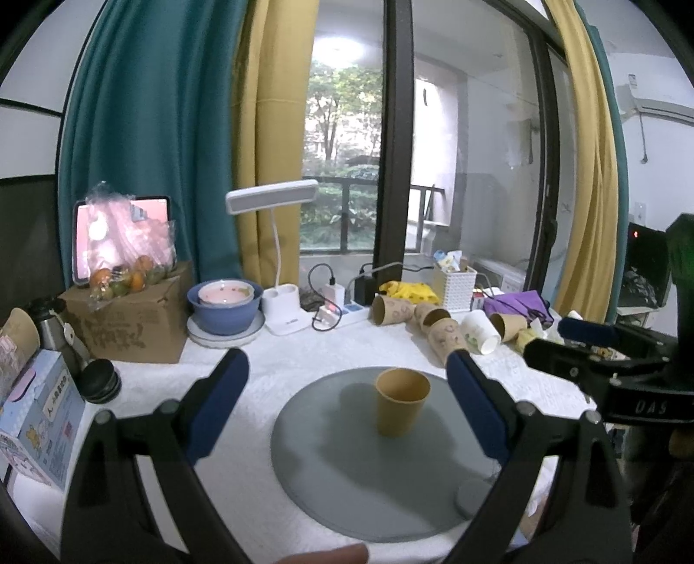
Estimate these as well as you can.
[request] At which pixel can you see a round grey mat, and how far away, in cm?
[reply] (347,477), 25 centimetres
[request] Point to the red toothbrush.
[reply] Not in frame
